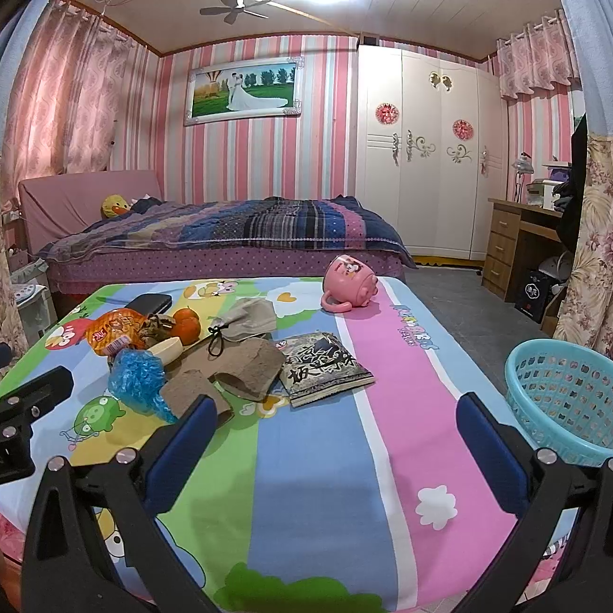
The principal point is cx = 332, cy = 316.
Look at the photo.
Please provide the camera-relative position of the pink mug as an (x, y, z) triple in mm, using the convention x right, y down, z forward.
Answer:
26, -44, 459
